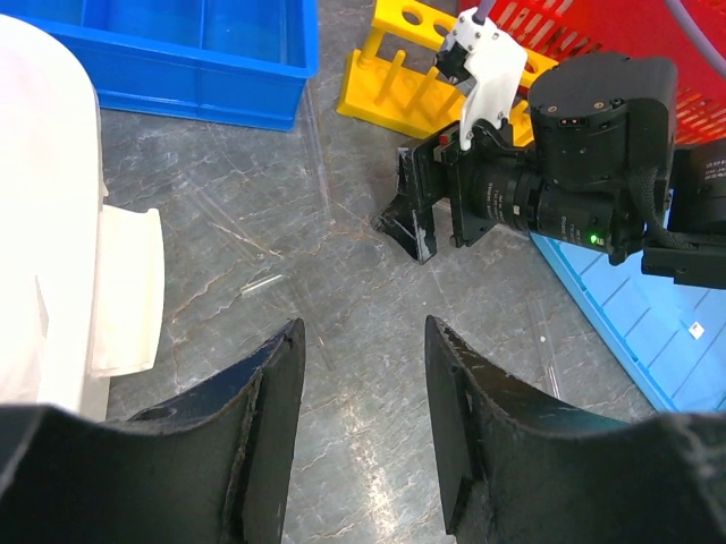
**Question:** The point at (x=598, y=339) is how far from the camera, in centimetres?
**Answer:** 48.1 cm

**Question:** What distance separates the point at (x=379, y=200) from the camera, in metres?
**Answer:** 0.440 m

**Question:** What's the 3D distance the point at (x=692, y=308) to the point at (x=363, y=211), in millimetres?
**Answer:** 421 mm

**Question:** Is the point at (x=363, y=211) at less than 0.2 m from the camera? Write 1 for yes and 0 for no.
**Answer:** 0

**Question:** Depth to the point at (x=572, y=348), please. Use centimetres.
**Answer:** 46.6 cm

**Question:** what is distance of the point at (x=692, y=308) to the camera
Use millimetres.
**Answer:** 531 mm

